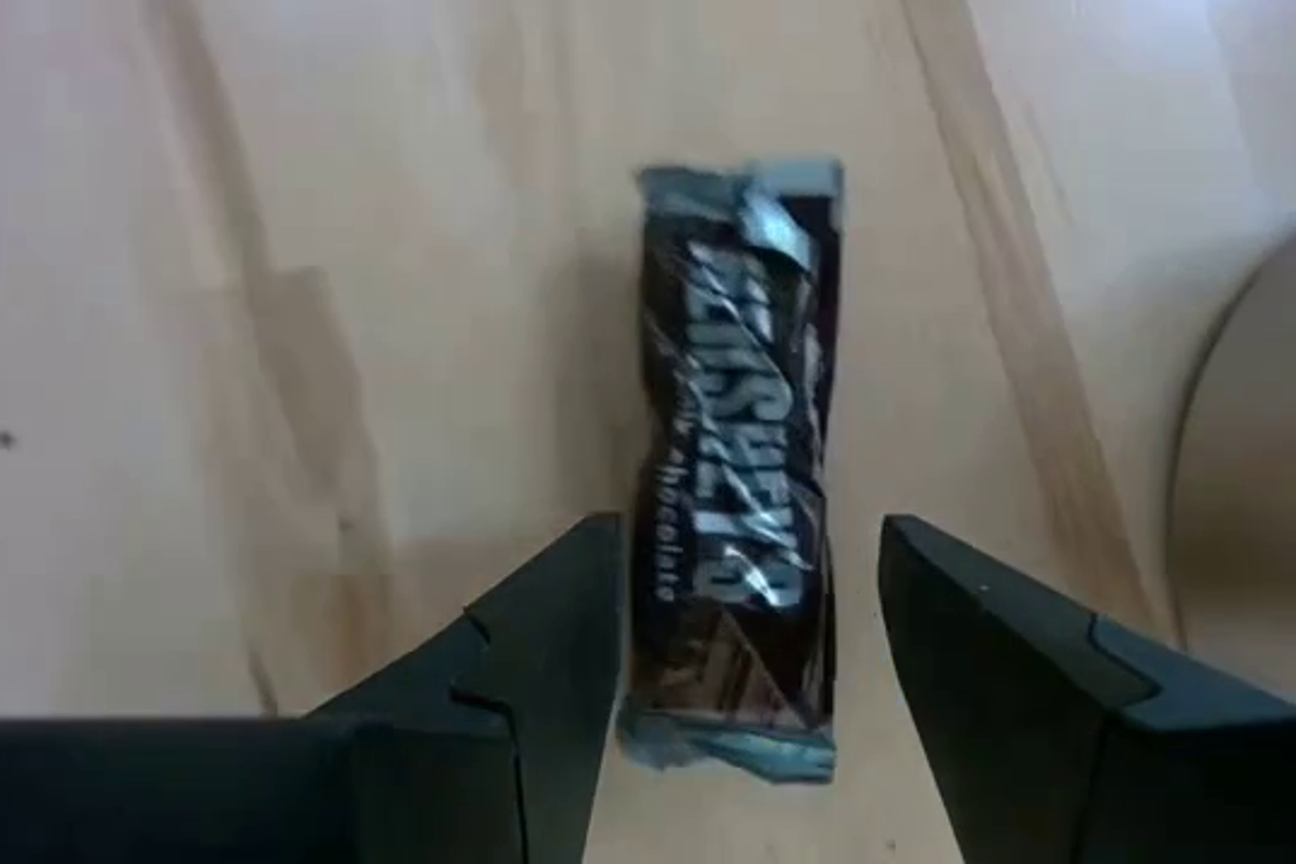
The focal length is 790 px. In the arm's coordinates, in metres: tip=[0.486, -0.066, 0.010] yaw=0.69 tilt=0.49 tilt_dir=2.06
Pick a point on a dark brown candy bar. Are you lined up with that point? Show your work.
Dark brown candy bar: at (739, 358)
Going straight down, the gripper lands at: (774, 560)
Gap right in the picture ≈ -0.006 m
Gap up in the picture ≈ 0.027 m
Picture right, in the arm's axes = (cos(yaw), sin(yaw)) = (cos(0.69), sin(0.69)) = (0.771, 0.637)
Picture up, in the arm's axes = (-sin(yaw), cos(yaw)) = (-0.637, 0.771)
Move = gap right × picture right + gap up × picture up = -0.006 × (0.771, 0.637) + 0.027 × (-0.637, 0.771) = (-0.022, 0.017) m
New position = tip + move = (0.486, -0.066) + (-0.022, 0.017) = (0.464, -0.049) m
Distance to move = √((-0.022)² + 0.017²) = 0.028 m
Lined up (within 0.02 m)? 0.028 ≥ 0.02, so no
